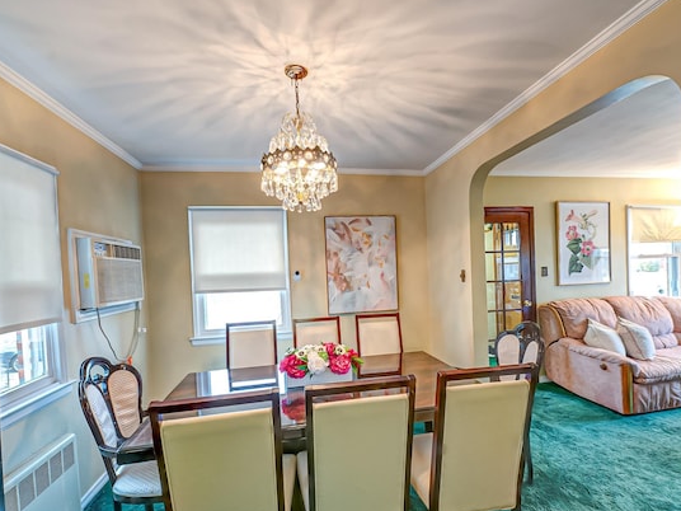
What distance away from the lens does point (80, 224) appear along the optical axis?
7.18 feet

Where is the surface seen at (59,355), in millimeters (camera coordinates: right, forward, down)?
(-1737, 1928, 615)

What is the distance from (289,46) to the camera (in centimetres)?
158

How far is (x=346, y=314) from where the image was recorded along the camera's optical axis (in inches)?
145

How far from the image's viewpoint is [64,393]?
6.23ft

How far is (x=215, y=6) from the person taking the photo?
132 cm

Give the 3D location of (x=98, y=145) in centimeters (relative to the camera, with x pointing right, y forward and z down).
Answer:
(-190, 247, -86)

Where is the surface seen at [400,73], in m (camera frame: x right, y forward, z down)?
(0.33, 1.84, -1.01)

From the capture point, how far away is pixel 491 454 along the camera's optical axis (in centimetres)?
154

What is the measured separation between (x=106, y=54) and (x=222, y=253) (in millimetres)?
2062

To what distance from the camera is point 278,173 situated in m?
1.85

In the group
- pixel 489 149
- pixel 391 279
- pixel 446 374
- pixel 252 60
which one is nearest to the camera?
pixel 446 374

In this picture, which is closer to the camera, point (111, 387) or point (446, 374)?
point (446, 374)

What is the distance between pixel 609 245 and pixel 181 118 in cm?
502

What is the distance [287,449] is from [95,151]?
8.30 ft

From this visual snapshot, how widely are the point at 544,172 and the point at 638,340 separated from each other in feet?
6.78

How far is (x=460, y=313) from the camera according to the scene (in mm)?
3255

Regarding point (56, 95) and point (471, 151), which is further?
point (471, 151)

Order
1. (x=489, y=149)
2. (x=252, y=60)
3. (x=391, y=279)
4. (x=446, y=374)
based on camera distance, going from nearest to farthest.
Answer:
1. (x=446, y=374)
2. (x=252, y=60)
3. (x=489, y=149)
4. (x=391, y=279)

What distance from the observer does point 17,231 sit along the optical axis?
1623mm

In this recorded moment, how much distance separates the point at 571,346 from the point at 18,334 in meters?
4.73

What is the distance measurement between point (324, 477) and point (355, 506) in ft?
0.67

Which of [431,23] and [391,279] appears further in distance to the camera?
[391,279]
